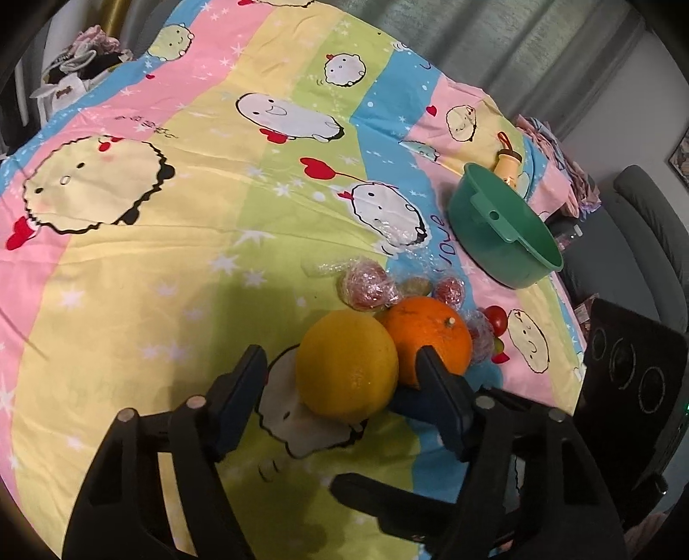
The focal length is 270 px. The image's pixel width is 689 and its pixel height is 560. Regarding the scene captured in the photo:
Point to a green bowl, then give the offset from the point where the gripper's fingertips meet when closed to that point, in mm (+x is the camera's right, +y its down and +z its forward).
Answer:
[504,228], offset (173, -92, 115)

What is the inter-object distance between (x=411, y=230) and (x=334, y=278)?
13.4cm

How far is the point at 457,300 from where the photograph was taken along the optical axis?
0.686 feet

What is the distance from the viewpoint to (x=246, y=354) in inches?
4.09

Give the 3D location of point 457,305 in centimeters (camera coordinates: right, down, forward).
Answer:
(9.4, 2.0, 20.8)

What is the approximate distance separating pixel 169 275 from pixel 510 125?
31.54 inches

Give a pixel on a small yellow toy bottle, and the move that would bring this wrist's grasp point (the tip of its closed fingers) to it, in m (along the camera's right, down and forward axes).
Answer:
(508, 166), offset (0.387, -0.308, 0.365)

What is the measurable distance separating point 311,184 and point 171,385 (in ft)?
0.686

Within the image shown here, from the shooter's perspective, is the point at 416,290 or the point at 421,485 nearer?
the point at 421,485

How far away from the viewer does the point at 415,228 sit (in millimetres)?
286

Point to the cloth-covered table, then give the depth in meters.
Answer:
[172, 259], 0.138 meters

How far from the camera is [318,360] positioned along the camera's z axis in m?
0.116

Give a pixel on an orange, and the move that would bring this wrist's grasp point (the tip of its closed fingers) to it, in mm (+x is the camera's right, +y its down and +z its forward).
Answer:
(426,335), offset (46, -5, 11)

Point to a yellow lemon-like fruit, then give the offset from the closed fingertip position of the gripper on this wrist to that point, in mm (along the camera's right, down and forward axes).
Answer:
[347, 365], offset (1, 2, -18)

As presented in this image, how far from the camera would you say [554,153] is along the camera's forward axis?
58.5cm

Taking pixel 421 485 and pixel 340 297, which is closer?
pixel 421 485

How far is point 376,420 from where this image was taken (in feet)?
0.461

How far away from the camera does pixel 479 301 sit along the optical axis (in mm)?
266

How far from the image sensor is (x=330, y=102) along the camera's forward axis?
0.410 m

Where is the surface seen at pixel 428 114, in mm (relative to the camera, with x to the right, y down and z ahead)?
(168, -340, 440)

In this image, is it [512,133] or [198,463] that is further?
[512,133]

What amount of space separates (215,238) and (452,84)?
59.2 centimetres
